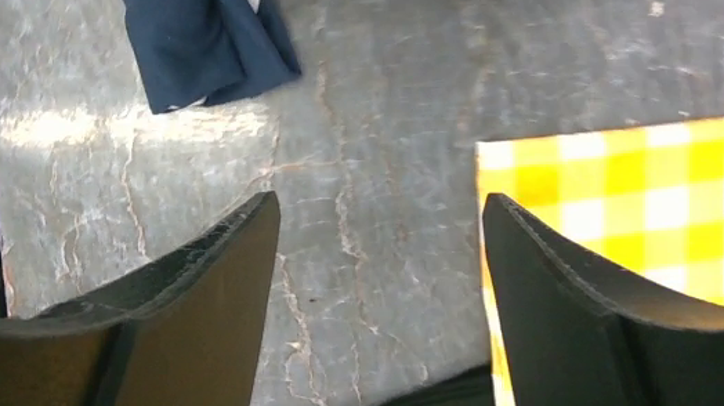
**How should I move, left or right, to get my gripper in line with the fabric at x=715, y=207?**
Hmm, right.

**What's the along-axis gap between the gripper tips and the fabric at x=715, y=207 (inches)?**
3.6 in.

